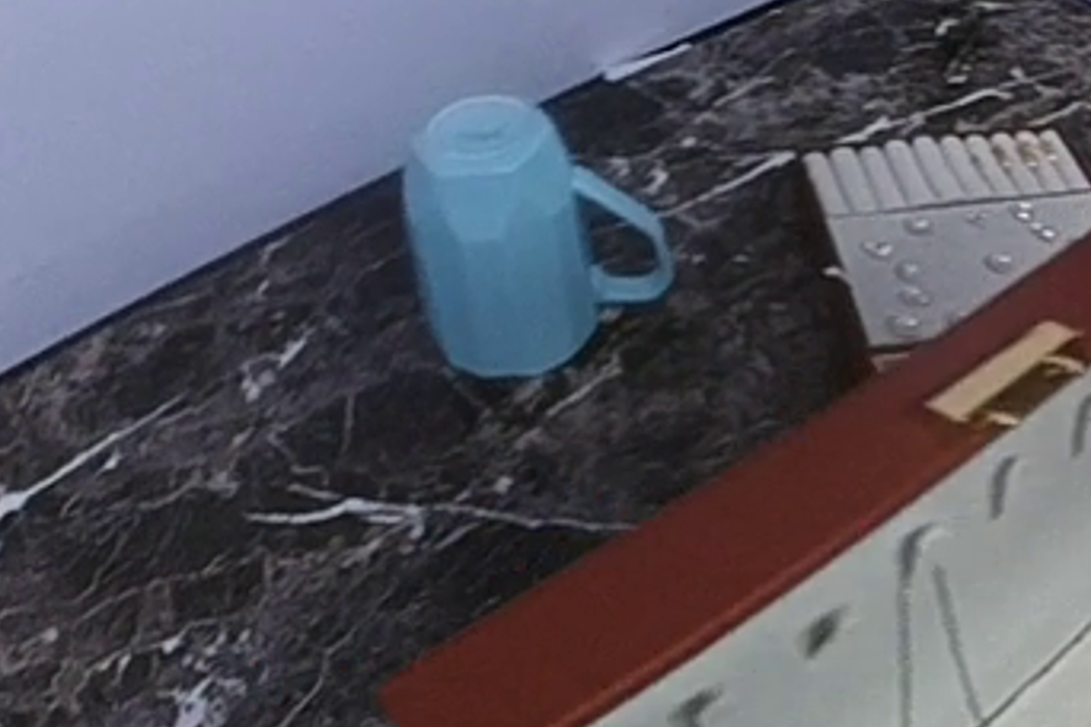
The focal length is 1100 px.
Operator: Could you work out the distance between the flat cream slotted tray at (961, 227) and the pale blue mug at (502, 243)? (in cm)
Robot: approx 22.6 cm
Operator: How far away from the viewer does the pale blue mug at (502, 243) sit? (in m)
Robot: That's 0.447 m.
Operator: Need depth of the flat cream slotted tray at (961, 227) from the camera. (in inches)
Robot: I'd say 20.8 in.
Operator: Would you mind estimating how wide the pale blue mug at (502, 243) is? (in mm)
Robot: I'd estimate 96 mm.
